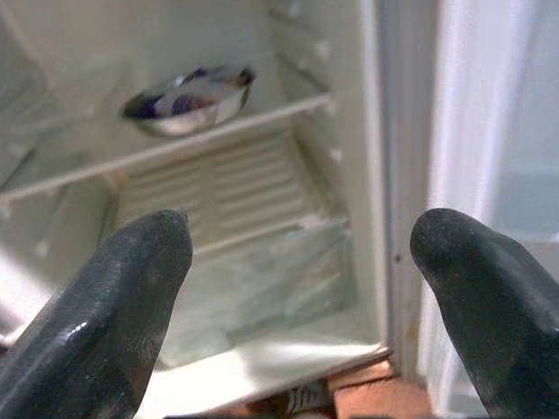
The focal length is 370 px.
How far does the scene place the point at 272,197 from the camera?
0.56m

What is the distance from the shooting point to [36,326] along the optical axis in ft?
0.19

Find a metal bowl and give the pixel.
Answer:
(187, 101)

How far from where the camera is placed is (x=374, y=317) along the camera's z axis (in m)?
0.58

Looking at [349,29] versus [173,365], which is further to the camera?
[173,365]

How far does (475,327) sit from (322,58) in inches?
15.24

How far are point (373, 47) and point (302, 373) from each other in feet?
1.71

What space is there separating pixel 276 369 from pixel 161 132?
17.24 inches

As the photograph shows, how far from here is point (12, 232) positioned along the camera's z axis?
1.362 ft

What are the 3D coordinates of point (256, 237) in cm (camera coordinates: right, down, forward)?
(-3.3, 4.0, 51.8)

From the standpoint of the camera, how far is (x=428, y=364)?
459 millimetres

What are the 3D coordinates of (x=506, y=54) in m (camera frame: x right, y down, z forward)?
(0.115, -0.078, 0.180)

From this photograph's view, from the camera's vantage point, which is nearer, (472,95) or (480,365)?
(480,365)

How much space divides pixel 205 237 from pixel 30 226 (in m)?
0.21

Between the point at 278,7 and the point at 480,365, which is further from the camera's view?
the point at 278,7

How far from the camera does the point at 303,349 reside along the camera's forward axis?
637 mm

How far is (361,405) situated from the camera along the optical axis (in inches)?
23.78

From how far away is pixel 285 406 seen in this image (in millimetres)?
812
